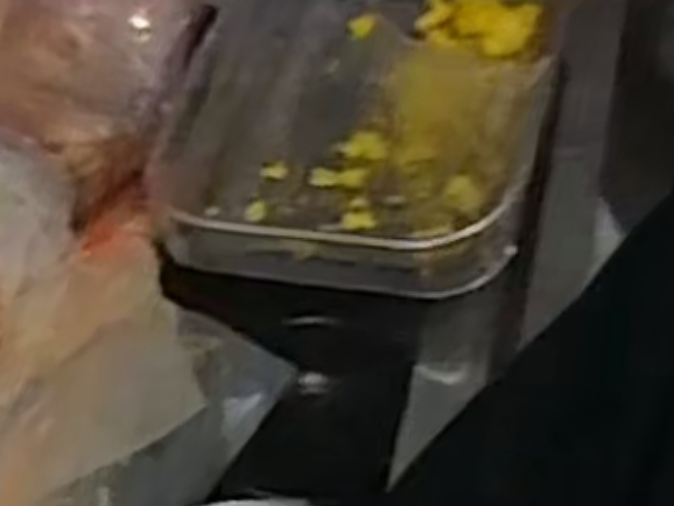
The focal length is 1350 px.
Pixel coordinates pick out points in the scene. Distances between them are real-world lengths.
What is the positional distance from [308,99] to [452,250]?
18.7 centimetres

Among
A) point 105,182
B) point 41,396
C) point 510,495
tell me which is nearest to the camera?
point 510,495

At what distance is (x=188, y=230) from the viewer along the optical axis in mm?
746

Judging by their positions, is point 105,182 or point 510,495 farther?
point 105,182

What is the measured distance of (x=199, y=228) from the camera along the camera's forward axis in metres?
0.741

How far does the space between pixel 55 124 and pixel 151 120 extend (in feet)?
0.361

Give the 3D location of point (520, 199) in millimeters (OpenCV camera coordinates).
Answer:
(93, -27, 697)

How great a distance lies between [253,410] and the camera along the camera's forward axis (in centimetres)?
69.2

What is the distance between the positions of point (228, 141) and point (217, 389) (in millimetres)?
188

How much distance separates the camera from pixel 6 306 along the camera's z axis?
0.721m

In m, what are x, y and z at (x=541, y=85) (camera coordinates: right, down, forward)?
(0.111, -0.091, 0.745)

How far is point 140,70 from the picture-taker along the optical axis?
2.877 feet

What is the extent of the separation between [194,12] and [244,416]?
0.978 ft

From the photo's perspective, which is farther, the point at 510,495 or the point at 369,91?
the point at 369,91

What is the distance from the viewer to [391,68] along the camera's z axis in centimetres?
85.3

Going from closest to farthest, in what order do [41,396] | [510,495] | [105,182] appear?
1. [510,495]
2. [41,396]
3. [105,182]

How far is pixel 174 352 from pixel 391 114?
10.25 inches

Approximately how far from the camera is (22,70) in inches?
35.17

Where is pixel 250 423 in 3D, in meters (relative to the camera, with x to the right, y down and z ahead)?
(-0.045, 0.088, 0.693)

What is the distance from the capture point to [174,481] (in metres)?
0.668

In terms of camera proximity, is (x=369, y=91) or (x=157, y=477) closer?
(x=157, y=477)

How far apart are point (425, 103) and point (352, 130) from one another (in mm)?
51

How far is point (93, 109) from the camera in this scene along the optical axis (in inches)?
35.06
